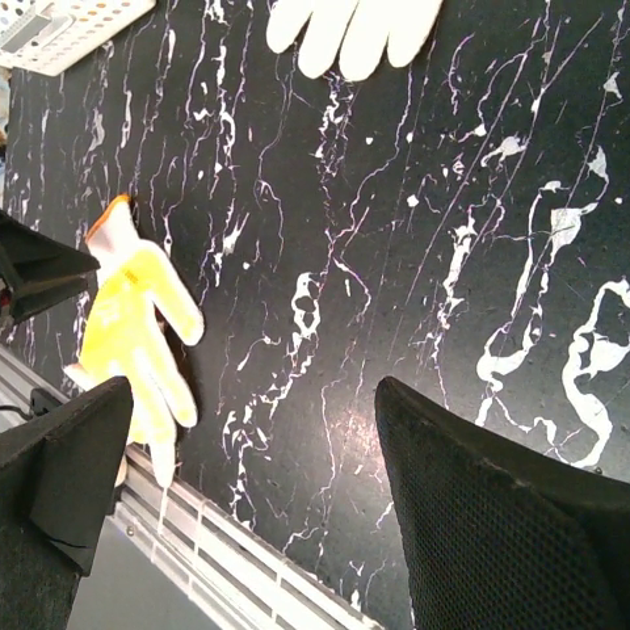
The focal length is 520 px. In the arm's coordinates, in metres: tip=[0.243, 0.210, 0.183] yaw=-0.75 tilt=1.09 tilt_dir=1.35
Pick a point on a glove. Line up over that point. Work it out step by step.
Glove: at (353, 26)
Spot straight below the gripper: (479, 359)
Error right in the picture ≈ -0.069 m
Error up in the picture ≈ 0.198 m
Picture right, in the arm's axes = (cos(yaw), sin(yaw)) = (cos(-0.75), sin(-0.75)) = (0.732, -0.682)
Picture up, in the arm's axes = (-sin(yaw), cos(yaw)) = (0.682, 0.732)
Move = error right * picture right + error up * picture up = -0.069 * (0.732, -0.682) + 0.198 * (0.682, 0.732) = (0.085, 0.192) m
Target = tip + move = (0.243, 0.210) + (0.085, 0.192) = (0.328, 0.402) m
Distance to move = sqrt(0.085^2 + 0.192^2) = 0.210 m
Lined up before moving (within 0.02 m)? 0.210 >= 0.02, so no
